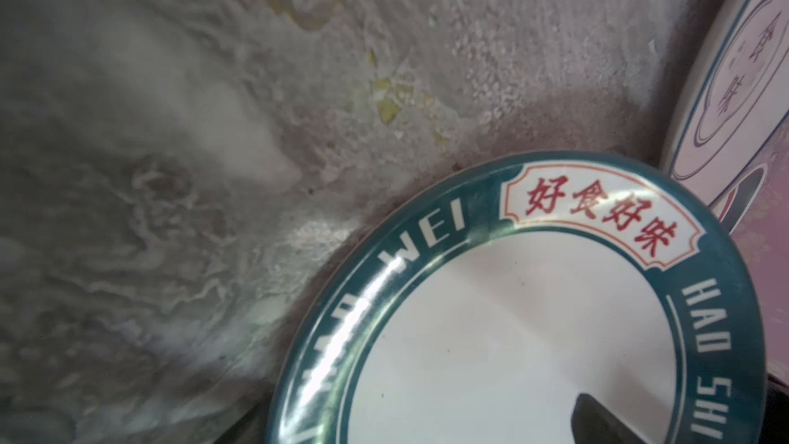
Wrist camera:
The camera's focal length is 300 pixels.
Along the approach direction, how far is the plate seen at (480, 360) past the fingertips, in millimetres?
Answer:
about 18 mm
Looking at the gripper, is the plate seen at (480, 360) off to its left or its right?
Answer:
right
